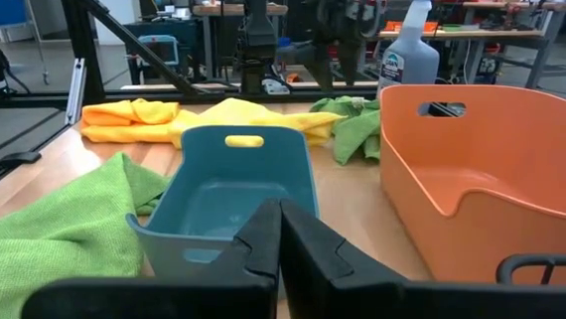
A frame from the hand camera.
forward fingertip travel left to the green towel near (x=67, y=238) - 14.0 cm
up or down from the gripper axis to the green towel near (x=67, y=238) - Down
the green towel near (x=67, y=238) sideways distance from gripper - Left by 17.3 cm
